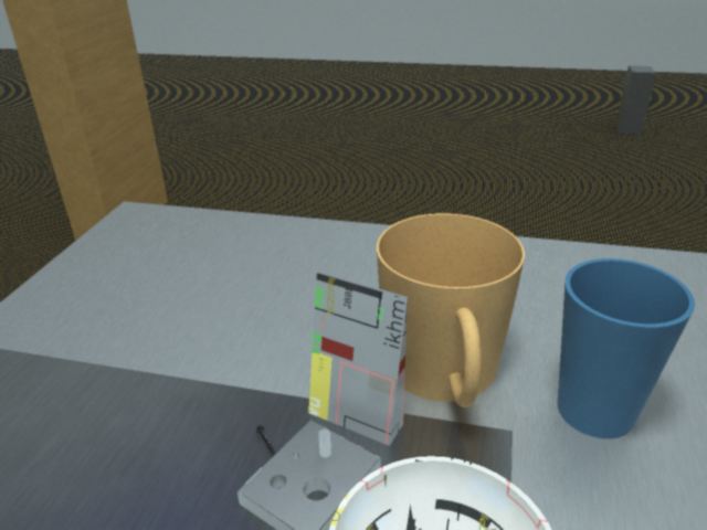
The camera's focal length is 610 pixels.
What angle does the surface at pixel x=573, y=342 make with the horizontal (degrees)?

84

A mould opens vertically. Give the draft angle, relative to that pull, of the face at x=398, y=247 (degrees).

3

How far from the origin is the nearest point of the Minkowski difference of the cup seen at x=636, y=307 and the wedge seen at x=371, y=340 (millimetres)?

99

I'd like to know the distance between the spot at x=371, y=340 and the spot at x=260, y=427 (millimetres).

101

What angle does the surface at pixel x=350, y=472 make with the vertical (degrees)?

90

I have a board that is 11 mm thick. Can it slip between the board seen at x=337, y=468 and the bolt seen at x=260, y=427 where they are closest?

no

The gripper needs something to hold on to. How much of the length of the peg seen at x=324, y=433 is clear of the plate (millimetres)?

18

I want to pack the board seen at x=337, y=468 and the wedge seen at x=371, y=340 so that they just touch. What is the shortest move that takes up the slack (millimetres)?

14

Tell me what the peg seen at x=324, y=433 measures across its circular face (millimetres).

7

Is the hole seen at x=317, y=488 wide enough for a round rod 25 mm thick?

no

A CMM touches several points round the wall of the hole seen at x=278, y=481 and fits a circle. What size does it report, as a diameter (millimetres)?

10

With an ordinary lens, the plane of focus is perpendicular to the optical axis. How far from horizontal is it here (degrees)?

58

